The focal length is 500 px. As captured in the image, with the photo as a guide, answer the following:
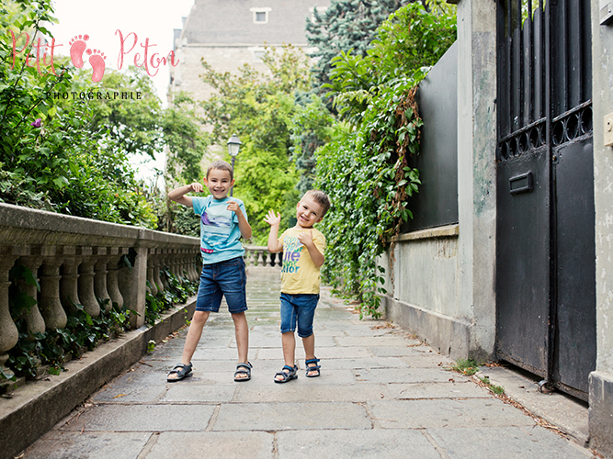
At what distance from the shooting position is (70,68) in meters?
3.72

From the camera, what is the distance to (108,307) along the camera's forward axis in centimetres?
365

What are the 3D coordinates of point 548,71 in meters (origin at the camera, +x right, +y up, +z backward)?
(1.55, 1.02, -3.19)

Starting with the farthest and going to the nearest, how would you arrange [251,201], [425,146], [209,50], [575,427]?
[209,50] → [251,201] → [425,146] → [575,427]

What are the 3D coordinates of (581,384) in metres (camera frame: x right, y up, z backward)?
(1.50, -0.85, -2.72)

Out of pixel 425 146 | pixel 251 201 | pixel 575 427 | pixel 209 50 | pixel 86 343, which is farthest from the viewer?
pixel 209 50

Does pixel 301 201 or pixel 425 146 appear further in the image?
pixel 425 146

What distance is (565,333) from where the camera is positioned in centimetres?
288

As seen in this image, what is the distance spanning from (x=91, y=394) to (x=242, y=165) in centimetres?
2411

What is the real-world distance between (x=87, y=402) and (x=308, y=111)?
1048 centimetres

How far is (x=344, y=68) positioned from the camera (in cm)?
702

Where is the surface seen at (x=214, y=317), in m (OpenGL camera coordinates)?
(-1.31, -1.25, -7.05)

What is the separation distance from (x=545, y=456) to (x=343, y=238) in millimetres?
5773

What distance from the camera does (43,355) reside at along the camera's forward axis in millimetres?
2607

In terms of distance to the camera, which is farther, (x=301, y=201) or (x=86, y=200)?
(x=86, y=200)

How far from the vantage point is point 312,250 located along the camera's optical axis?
3.44 m

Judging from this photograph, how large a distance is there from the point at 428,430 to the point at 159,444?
1.31 m

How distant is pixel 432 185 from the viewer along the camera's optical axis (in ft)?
16.8

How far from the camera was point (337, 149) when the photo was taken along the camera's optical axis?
8.30 meters

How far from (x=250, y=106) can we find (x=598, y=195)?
2481 centimetres

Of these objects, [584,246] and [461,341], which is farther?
[461,341]

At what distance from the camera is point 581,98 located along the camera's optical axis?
2.80 meters

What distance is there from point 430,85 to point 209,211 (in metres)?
2.97
